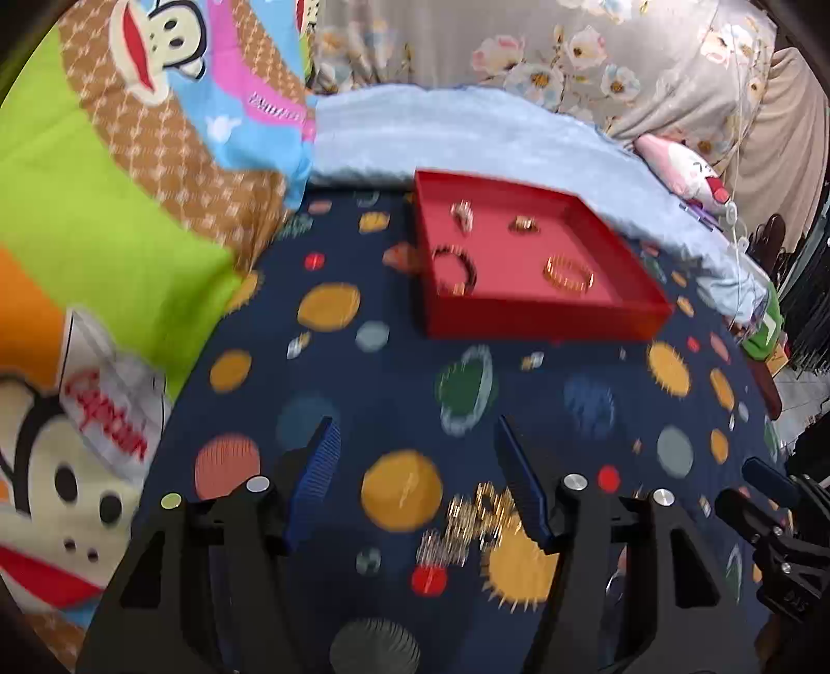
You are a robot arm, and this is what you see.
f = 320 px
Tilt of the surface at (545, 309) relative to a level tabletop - 89 degrees
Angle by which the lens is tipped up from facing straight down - 41 degrees
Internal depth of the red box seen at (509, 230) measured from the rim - 48 millimetres
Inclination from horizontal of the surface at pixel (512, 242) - 1 degree
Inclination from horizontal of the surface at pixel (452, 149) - 4 degrees
